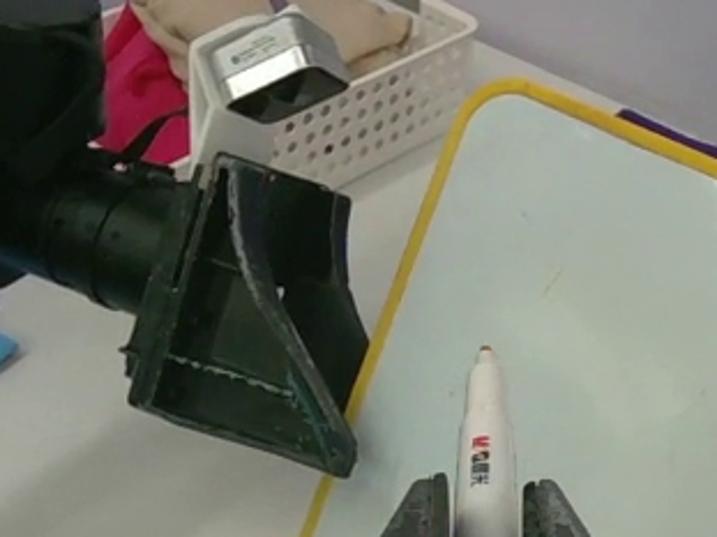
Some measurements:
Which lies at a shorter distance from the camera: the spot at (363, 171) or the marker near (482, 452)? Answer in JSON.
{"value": "marker near (482, 452)"}
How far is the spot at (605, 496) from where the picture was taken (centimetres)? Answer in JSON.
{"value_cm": 32.8}
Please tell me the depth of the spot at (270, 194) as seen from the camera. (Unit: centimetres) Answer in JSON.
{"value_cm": 41.7}
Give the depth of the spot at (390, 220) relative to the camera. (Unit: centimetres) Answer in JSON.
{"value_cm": 71.6}
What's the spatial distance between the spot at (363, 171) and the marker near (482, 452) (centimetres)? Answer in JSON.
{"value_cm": 60.1}
